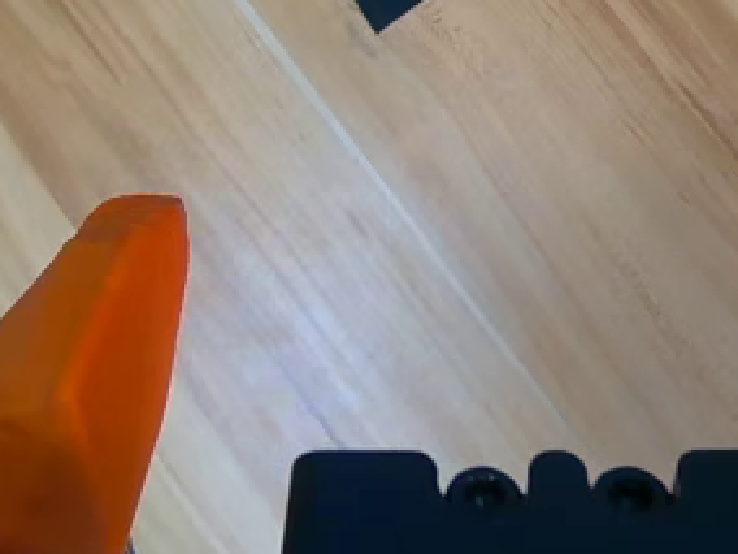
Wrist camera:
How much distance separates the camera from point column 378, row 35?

33.4 centimeters.

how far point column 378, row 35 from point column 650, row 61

9.0 centimeters.

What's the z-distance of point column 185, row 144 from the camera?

34.2 centimeters.

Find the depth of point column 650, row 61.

32.2 centimeters.

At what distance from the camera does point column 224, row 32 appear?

34.1 centimeters.

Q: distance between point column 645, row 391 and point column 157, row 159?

17.6 centimeters.

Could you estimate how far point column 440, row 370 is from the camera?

33.1 centimeters.

